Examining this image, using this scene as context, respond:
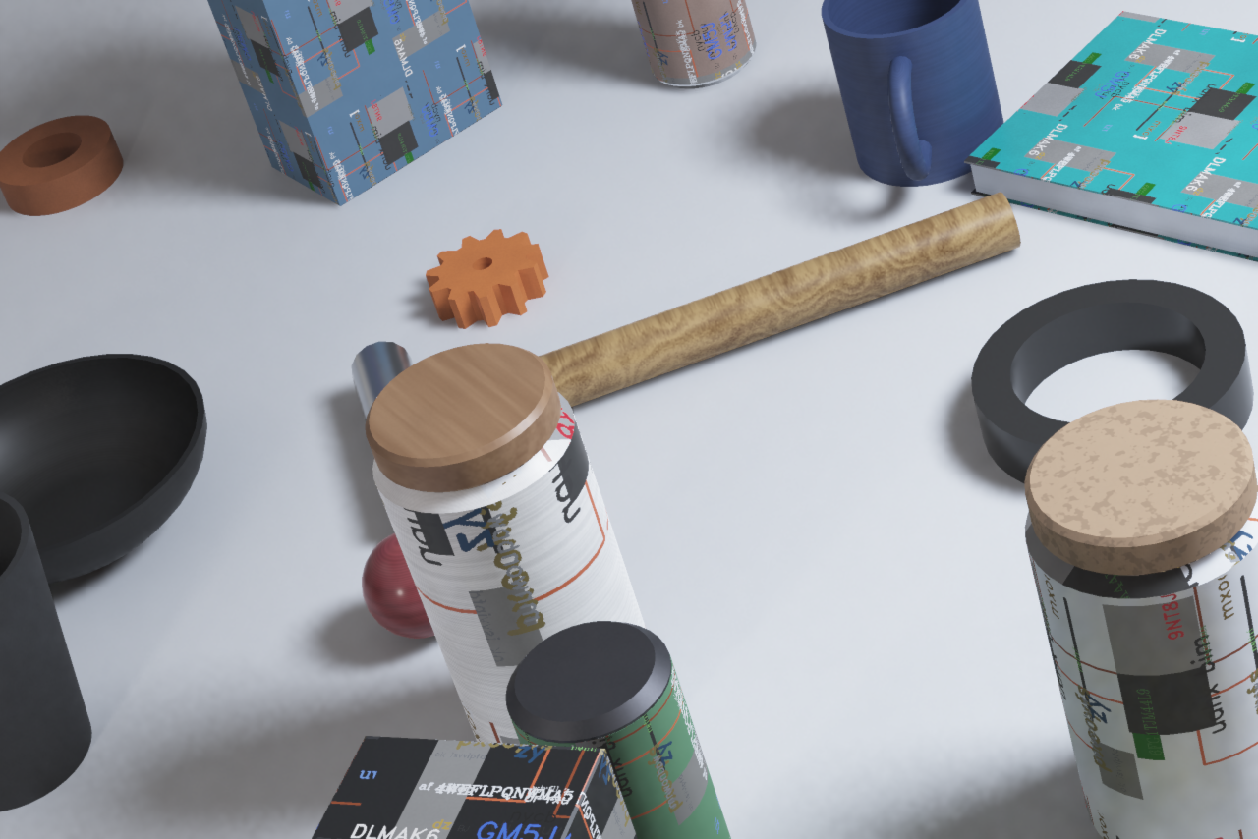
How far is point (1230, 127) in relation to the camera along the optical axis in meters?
1.267

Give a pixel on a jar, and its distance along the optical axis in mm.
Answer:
[1153, 614], 893 mm

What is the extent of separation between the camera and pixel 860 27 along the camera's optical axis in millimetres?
1341

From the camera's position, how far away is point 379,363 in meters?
1.275

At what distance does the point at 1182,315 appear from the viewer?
3.814 feet

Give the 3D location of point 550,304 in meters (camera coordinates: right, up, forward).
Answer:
(-0.035, 0.052, 1.326)

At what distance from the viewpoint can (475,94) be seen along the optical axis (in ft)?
4.801

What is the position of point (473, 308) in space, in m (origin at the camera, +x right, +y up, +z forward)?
(-0.070, 0.049, 1.326)

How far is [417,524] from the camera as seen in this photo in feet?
3.304

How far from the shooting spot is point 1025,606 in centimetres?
108.8

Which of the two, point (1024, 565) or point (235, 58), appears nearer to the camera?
point (1024, 565)

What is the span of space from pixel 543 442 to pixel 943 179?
0.381 m

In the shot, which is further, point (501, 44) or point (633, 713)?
point (501, 44)

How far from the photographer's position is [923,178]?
1292 mm

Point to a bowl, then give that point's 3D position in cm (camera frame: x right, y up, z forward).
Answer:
(99, 454), at (-23.4, -1.5, 131.1)

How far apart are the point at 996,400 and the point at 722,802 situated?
8.13 inches

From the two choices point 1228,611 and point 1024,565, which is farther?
point 1024,565

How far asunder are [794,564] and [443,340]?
0.252 meters

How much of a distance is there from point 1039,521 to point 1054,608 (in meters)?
0.032
